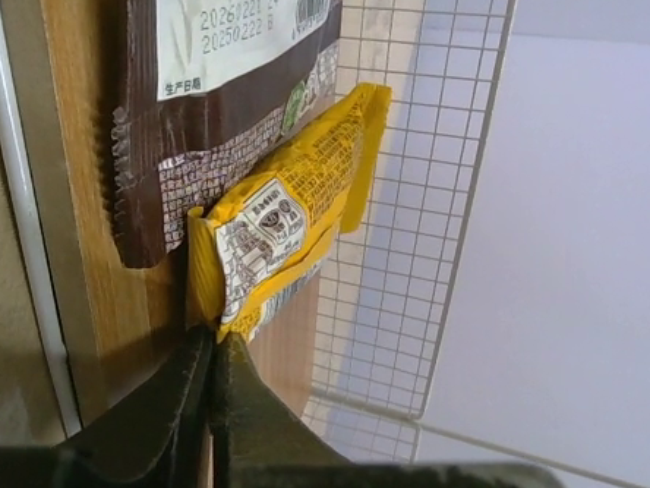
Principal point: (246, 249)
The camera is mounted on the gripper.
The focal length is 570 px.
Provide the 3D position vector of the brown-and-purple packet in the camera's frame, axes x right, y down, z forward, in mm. (-3, -46, 114)
